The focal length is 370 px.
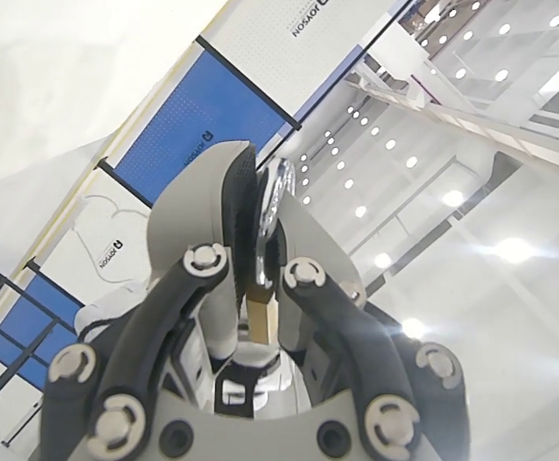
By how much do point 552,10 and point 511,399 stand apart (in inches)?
340.01

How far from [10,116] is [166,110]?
122.21 inches

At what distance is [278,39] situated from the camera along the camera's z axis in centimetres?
275.4

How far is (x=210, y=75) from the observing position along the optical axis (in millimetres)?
2973

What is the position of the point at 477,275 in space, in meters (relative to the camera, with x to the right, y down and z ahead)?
(4.065, 0.910, 7.907)

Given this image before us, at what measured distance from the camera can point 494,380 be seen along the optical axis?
6.859 metres

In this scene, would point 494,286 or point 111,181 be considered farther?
point 494,286

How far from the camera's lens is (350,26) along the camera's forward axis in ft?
8.702

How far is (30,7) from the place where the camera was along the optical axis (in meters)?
0.209

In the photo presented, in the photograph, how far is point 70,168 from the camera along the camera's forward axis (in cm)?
296.6

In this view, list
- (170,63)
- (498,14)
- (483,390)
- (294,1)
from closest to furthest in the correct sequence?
(170,63) < (294,1) < (483,390) < (498,14)

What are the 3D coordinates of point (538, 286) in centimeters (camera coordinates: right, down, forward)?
(458.5, 98.6, 680.6)

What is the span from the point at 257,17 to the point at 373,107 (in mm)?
10035

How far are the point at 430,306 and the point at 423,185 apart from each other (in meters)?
3.108

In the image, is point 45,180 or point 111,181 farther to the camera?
point 111,181

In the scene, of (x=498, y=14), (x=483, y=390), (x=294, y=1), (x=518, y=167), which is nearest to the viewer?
(x=294, y=1)

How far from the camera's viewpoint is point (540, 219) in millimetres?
7173

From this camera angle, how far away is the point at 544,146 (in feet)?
21.263

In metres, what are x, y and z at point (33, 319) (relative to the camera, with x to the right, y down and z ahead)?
(-2.681, 0.980, 4.016)

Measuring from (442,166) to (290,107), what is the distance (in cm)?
780.0

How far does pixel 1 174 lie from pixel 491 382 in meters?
8.106

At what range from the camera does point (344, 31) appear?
2.672 meters

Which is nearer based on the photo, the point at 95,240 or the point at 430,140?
the point at 95,240
